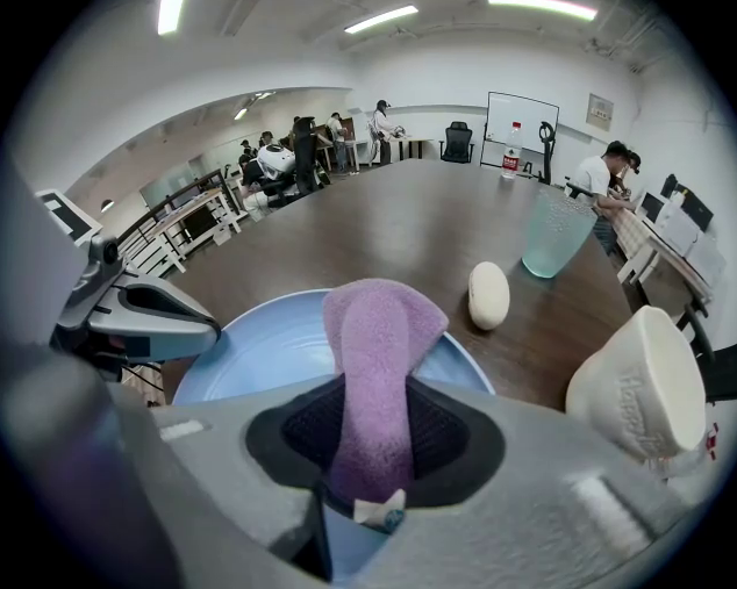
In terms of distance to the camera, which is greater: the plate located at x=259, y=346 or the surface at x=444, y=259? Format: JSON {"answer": "surface at x=444, y=259"}
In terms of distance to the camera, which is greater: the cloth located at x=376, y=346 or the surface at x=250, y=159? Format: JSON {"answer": "surface at x=250, y=159"}
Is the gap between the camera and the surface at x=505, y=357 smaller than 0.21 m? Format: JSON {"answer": true}
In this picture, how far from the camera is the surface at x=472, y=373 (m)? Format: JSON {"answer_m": 0.100}
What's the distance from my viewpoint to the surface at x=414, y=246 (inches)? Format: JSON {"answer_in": 9.8}
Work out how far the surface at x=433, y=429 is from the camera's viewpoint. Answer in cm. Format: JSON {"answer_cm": 6.6}
